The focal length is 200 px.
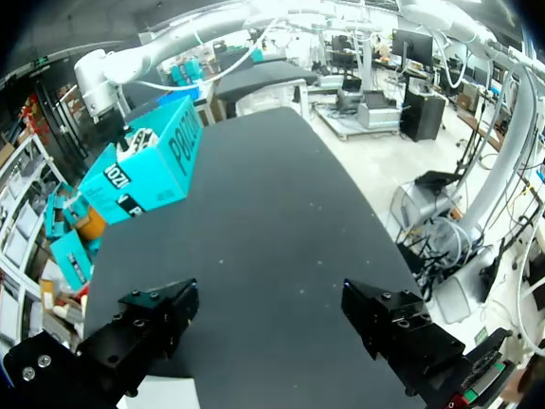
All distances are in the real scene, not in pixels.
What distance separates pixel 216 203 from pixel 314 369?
36.0cm

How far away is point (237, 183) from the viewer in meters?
0.454

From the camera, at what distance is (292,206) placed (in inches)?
15.00

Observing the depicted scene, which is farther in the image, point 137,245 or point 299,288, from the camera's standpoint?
point 137,245

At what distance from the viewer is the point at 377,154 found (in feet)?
5.316

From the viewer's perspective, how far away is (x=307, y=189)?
406mm

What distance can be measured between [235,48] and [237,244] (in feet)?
7.389

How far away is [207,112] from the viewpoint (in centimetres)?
127.8

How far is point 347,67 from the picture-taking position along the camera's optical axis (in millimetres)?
2824

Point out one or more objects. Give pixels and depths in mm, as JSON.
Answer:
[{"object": "teal cardboard shoebox", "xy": [154, 165], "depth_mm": 364}]

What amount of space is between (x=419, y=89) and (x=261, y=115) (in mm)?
1907

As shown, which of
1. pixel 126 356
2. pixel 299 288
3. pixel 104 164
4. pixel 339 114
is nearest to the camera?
pixel 126 356

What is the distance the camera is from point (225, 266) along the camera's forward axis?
1.040 ft

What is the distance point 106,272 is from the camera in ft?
1.093

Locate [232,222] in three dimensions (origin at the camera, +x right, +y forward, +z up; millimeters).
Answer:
(-76, 377, -34)

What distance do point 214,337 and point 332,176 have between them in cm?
38.1

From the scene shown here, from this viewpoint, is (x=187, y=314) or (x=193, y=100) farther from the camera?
(x=193, y=100)

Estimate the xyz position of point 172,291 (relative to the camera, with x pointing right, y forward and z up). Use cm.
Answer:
(-4.8, 8.0, -4.1)
